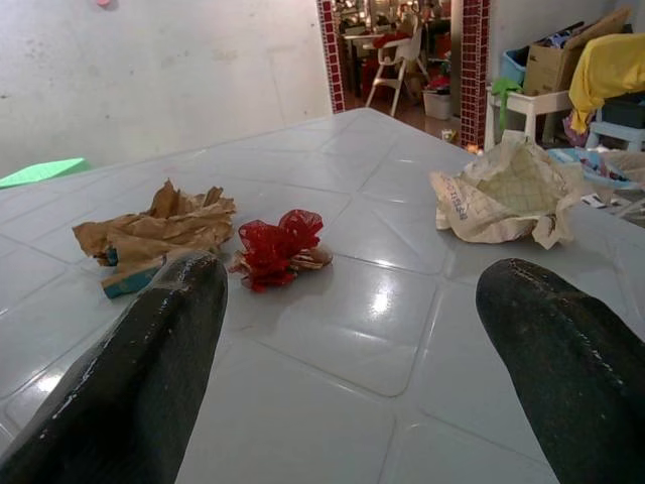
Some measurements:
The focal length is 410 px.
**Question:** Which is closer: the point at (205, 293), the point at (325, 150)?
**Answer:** The point at (205, 293).

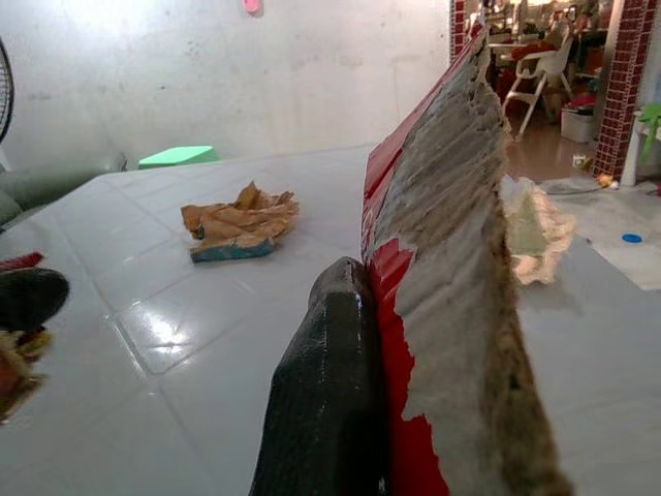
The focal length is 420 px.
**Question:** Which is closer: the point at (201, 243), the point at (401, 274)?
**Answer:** The point at (401, 274).

